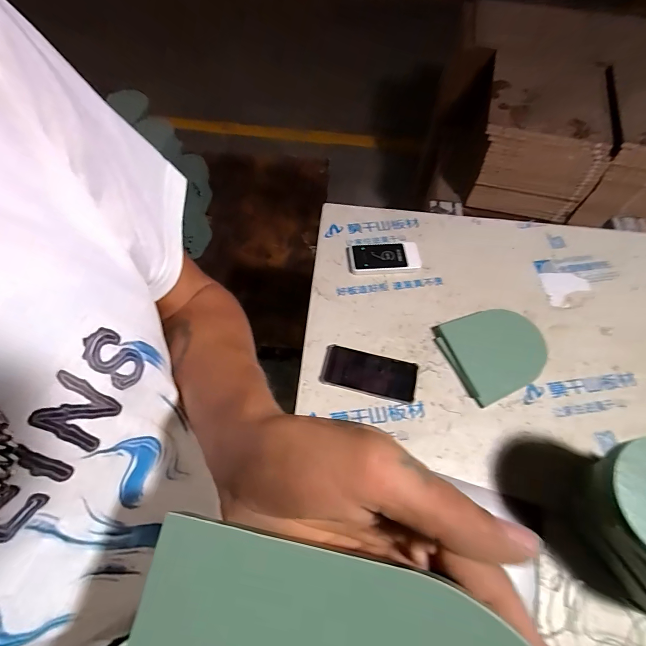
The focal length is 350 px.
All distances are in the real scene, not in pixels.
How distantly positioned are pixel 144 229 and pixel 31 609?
22.8cm

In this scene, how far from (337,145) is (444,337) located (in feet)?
5.58

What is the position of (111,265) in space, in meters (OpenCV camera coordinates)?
(-0.125, -0.033, 0.205)

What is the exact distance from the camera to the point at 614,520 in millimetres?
412

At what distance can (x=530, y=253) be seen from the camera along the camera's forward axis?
78.2cm

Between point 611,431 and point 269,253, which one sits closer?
point 611,431

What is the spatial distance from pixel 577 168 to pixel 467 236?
1.888ft

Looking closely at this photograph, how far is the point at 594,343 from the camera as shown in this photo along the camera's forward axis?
68.2 centimetres

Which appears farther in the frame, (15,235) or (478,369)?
(478,369)

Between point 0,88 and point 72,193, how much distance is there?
1.81 inches

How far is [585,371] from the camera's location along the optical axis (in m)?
0.65

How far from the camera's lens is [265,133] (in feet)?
6.77

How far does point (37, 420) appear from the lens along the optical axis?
0.507 feet

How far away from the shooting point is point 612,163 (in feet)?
3.46

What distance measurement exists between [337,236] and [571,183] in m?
0.84

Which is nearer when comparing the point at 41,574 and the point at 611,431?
the point at 41,574

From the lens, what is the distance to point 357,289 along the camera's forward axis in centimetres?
72.7

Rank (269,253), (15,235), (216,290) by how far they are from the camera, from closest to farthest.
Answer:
(15,235)
(216,290)
(269,253)

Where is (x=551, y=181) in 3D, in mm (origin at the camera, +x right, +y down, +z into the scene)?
(714, -438, 1139)

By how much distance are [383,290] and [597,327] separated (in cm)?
42.0

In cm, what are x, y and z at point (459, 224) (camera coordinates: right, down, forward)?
(31.2, -22.3, 82.3)

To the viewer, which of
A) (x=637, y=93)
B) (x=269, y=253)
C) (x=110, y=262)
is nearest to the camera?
(x=110, y=262)

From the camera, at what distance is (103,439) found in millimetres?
185
